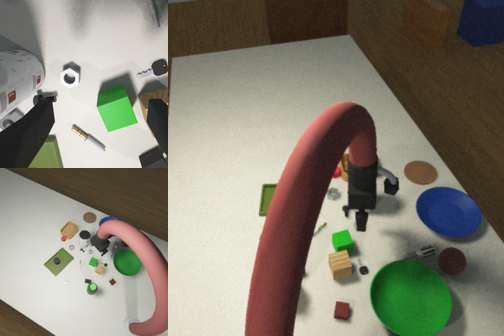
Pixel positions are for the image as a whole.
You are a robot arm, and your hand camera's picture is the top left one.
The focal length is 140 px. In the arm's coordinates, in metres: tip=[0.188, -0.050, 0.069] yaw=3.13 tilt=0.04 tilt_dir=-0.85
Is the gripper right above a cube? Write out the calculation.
Cube: pixel (115, 109)
Spot straight below the gripper: (101, 75)
Error right in the picture ≈ 0.017 m
Error up in the picture ≈ -0.034 m
Picture right, in the arm's axes = (cos(yaw), sin(yaw)) = (cos(3.13), sin(3.13)) = (-1.000, 0.012)
Picture up, in the arm's axes = (-sin(yaw), cos(yaw)) = (-0.012, -1.000)
Move = error right × picture right + error up × picture up = 0.017 × (-1.000, 0.012) + (-0.034) × (-0.012, -1.000) = (-0.017, 0.034) m
Target = tip + move = (0.188, -0.050) + (-0.017, 0.034) = (0.171, -0.016) m
Length of the move = √((-0.017)² + 0.034²) = 0.038 m
Lined up (within 0.02 m)? 0.038 ≥ 0.02, so no
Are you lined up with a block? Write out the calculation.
Block: pixel (153, 159)
Spot straight below the gripper: (101, 75)
Error right in the picture ≈ 0.081 m
Error up in the picture ≈ -0.134 m
Picture right, in the arm's axes = (cos(yaw), sin(yaw)) = (cos(3.13), sin(3.13)) = (-1.000, 0.012)
Picture up, in the arm's axes = (-sin(yaw), cos(yaw)) = (-0.012, -1.000)
Move = error right × picture right + error up × picture up = 0.081 × (-1.000, 0.012) + (-0.134) × (-0.012, -1.000) = (-0.079, 0.135) m
Target = tip + move = (0.188, -0.050) + (-0.079, 0.135) = (0.109, 0.085) m
Length of the move = √((-0.079)² + 0.135²) = 0.156 m
Lined up (within 0.02 m)? 0.156 ≥ 0.02, so no
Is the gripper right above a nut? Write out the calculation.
Nut: pixel (67, 81)
Spot straight below the gripper: (101, 75)
Error right in the picture ≈ -0.051 m
Error up in the picture ≈ -0.007 m
Picture right, in the arm's axes = (cos(yaw), sin(yaw)) = (cos(3.13), sin(3.13)) = (-1.000, 0.012)
Picture up, in the arm's axes = (-sin(yaw), cos(yaw)) = (-0.012, -1.000)
Move = error right × picture right + error up × picture up = -0.051 × (-1.000, 0.012) + (-0.007) × (-0.012, -1.000) = (0.051, 0.006) m
Target = tip + move = (0.188, -0.050) + (0.051, 0.006) = (0.239, -0.044) m
Length of the move = √(0.051² + 0.006²) = 0.051 m
Lined up (within 0.02 m)? 0.051 ≥ 0.02, so no
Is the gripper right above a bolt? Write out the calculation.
Bolt: pixel (41, 97)
Spot straight below the gripper: (101, 75)
Error right in the picture ≈ -0.094 m
Error up in the picture ≈ -0.032 m
Picture right, in the arm's axes = (cos(yaw), sin(yaw)) = (cos(3.13), sin(3.13)) = (-1.000, 0.012)
Picture up, in the arm's axes = (-sin(yaw), cos(yaw)) = (-0.012, -1.000)
Move = error right × picture right + error up × picture up = -0.094 × (-1.000, 0.012) + (-0.032) × (-0.012, -1.000) = (0.094, 0.031) m
Target = tip + move = (0.188, -0.050) + (0.094, 0.031) = (0.282, -0.019) m
Length of the move = √(0.094² + 0.031²) = 0.099 m
Lined up (within 0.02 m)? 0.099 ≥ 0.02, so no
